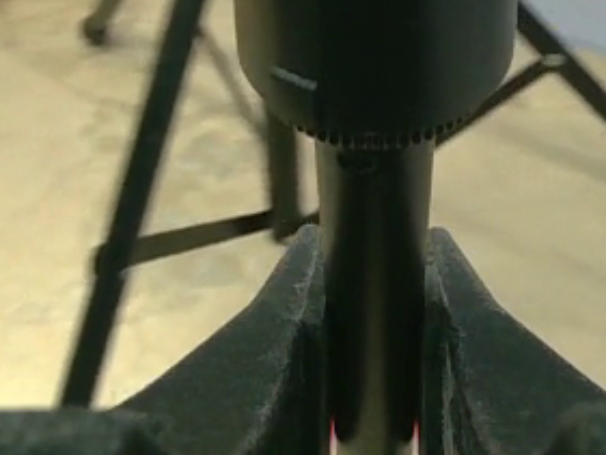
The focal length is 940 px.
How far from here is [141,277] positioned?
0.487m

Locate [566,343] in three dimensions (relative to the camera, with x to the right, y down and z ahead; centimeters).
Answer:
(12.8, 5.6, 45.1)

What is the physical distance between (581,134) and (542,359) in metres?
0.488

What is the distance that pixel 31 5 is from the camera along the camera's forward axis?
652mm

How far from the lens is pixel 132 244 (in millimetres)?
328

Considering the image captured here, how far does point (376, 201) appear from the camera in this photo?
89 mm

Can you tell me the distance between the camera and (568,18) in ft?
2.067

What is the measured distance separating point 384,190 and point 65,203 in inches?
17.93

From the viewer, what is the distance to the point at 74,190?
0.529 metres

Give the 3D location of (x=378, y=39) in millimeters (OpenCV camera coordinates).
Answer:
(6, -14, 70)

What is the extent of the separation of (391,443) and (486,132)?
45.9 centimetres

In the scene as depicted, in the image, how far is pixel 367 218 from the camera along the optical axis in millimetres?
91

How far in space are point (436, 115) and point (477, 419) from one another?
0.080 ft

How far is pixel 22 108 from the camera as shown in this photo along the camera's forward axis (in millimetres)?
579

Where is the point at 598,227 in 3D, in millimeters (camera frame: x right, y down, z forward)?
(161, 0, 500)

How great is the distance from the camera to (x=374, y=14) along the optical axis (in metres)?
0.069

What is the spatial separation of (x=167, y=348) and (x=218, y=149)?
0.138 metres
